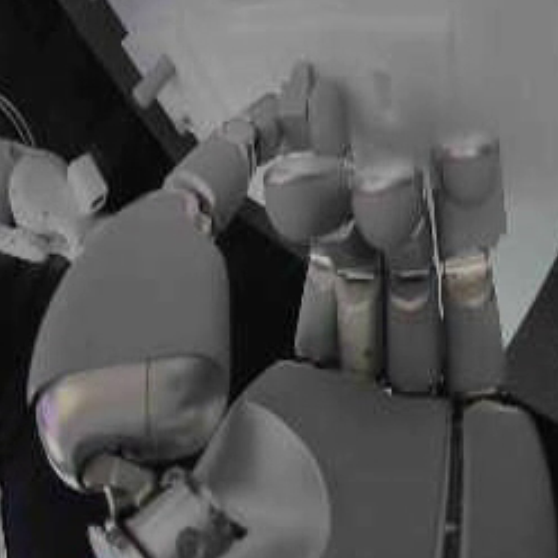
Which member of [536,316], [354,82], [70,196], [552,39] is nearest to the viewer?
[552,39]

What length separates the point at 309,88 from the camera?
109mm

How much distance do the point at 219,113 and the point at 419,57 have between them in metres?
0.18

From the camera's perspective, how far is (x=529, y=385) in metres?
0.22

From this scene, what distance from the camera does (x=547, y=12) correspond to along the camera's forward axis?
0.150 feet

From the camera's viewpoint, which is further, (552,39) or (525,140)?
(525,140)

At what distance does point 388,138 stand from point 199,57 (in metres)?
0.15

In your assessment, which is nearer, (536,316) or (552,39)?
(552,39)

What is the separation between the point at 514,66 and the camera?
0.06m

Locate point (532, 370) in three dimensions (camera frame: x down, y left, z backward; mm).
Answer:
(73, -205, -202)

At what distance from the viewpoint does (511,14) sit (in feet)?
0.17

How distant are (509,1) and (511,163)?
52 millimetres

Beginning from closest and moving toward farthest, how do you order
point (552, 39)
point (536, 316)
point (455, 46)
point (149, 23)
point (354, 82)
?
1. point (552, 39)
2. point (455, 46)
3. point (354, 82)
4. point (536, 316)
5. point (149, 23)

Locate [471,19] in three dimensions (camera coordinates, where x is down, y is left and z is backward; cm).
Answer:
(-5.7, -5.6, -6.3)

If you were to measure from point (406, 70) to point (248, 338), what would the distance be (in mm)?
863

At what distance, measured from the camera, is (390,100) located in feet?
0.33

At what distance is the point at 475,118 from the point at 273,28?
8.8cm

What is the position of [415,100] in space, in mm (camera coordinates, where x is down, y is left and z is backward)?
(-48, -48, -92)

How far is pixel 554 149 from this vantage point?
0.07 m

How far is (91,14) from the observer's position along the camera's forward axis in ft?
1.01

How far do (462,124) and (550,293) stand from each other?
0.340 feet

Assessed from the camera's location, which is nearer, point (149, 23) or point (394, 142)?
point (394, 142)

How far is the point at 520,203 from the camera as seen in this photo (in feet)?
0.33
